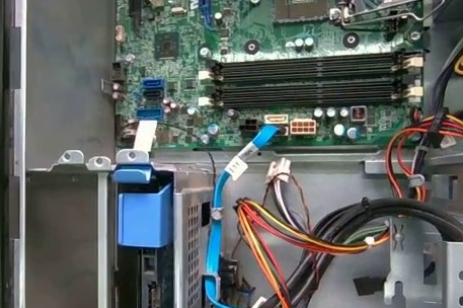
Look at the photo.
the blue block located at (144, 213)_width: 0.027 metres
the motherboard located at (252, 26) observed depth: 0.326 metres
